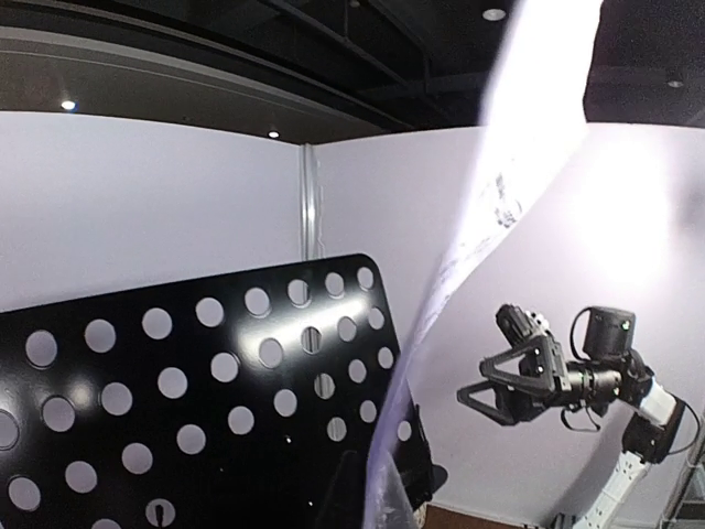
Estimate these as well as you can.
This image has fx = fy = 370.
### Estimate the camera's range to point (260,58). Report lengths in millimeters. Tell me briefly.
2616 millimeters, roughly.

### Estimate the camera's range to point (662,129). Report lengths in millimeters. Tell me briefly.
513 millimeters, roughly.

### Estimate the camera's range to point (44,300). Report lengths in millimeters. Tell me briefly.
438 millimeters, roughly.

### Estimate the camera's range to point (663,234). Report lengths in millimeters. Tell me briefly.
548 millimeters, roughly.

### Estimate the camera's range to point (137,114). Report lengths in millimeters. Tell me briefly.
2686 millimeters, roughly.

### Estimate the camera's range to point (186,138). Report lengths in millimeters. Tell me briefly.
647 millimeters, roughly.

